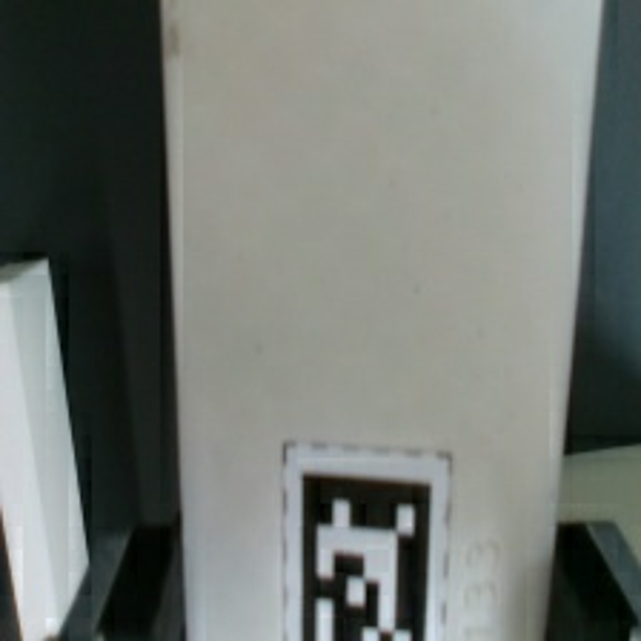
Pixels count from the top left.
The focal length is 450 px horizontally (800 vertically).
Which is at less depth: the spot at [67, 539] or the spot at [330, 510]? Answer: The spot at [330, 510] is nearer the lens.
Is the spot at [50, 307] at a shallower depth than the spot at [436, 173]? (yes/no) Answer: no
How far back from the lens is the spot at [7, 507] in millimetres? Answer: Around 217 mm.
Estimate the distance between the camera and the spot at [361, 410]. I need it in millimetres. Answer: Its depth is about 66 mm.
Give the depth of the spot at [213, 198] relative to the camera. I need it in millimetres. Answer: Its depth is about 63 mm.
